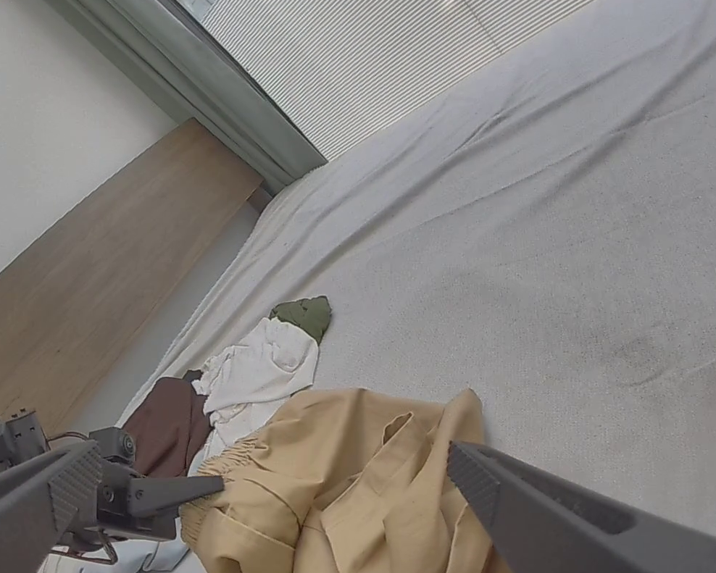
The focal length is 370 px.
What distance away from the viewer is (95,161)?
998 millimetres

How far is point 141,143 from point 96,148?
18.7 centimetres

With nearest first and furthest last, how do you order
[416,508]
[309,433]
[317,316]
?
[416,508], [309,433], [317,316]

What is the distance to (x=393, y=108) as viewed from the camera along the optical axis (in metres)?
1.210

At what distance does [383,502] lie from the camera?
234 millimetres

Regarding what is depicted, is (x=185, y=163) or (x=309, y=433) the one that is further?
(x=185, y=163)

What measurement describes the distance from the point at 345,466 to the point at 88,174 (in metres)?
1.200

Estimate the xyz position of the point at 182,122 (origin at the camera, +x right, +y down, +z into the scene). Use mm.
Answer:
(-678, -656, 1299)

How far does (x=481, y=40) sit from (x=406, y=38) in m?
0.230

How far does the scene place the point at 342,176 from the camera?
1.039 meters

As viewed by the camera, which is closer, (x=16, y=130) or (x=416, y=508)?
(x=416, y=508)

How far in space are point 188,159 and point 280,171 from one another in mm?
358

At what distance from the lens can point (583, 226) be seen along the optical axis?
0.354 m

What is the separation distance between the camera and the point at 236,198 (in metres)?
1.311

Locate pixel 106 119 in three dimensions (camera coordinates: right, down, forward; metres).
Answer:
(-0.880, -0.602, 1.063)

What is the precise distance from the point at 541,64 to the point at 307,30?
785mm

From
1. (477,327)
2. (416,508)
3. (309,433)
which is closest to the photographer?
(416,508)

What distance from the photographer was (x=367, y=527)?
217 millimetres

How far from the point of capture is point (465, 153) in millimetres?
622

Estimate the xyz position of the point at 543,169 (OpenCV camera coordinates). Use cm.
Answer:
(24.1, -14.3, 45.7)

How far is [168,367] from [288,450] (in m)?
0.683

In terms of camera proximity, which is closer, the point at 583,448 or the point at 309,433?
the point at 583,448

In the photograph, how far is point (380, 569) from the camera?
194 millimetres
